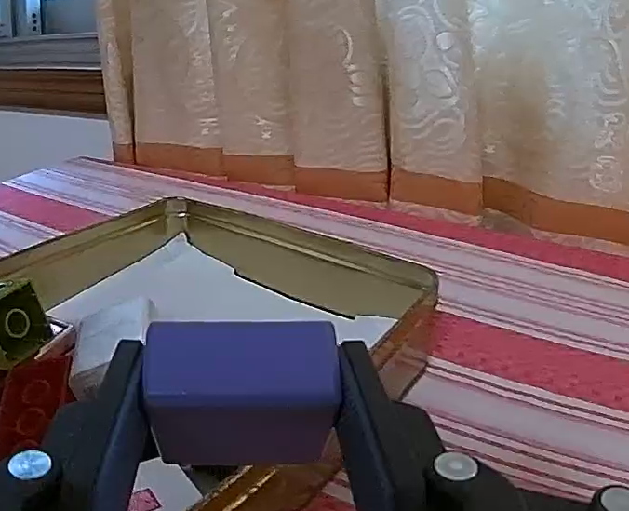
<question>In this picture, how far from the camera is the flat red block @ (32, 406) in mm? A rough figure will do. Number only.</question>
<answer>200</answer>
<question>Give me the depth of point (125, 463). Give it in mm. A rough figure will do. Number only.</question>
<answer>87</answer>
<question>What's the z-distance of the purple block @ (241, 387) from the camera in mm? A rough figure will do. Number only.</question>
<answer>105</answer>
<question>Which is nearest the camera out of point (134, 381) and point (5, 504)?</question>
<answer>point (5, 504)</answer>
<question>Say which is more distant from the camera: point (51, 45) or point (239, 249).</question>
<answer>point (51, 45)</answer>
